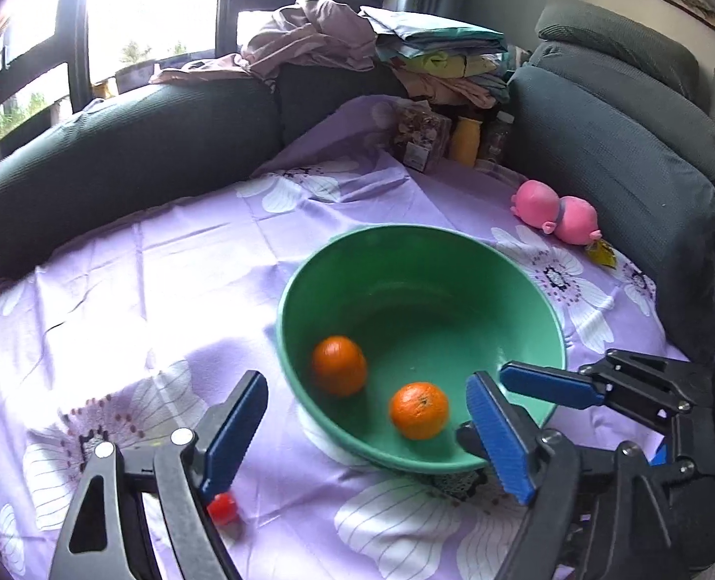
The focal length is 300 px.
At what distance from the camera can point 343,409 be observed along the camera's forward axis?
0.212 m

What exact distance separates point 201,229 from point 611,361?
440 mm

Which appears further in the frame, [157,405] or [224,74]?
[224,74]

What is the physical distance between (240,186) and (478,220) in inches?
15.32

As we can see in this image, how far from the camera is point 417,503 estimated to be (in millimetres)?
141

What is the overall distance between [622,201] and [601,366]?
1.883ft

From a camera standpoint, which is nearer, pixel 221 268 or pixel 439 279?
pixel 439 279

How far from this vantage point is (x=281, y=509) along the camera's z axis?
15.6cm

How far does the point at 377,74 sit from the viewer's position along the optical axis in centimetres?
50.8

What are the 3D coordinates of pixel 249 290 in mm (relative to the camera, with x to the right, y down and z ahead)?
(-108, 0, 291)

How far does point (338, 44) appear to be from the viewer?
41.5cm

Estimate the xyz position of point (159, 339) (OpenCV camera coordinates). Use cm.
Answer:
(-17.2, 4.2, 21.9)

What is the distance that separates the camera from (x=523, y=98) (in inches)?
21.86

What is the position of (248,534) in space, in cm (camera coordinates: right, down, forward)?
(-7.5, 16.2, 14.3)

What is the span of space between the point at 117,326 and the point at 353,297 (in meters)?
0.243

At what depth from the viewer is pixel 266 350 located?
0.217 m

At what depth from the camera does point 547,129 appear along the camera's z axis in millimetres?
520

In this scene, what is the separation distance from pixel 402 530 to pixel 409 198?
0.403 m

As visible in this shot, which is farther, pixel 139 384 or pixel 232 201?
pixel 232 201

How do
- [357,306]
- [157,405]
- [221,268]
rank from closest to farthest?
[157,405], [357,306], [221,268]

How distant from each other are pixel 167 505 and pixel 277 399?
0.148 meters

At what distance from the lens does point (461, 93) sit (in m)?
0.537

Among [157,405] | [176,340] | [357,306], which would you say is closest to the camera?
[157,405]
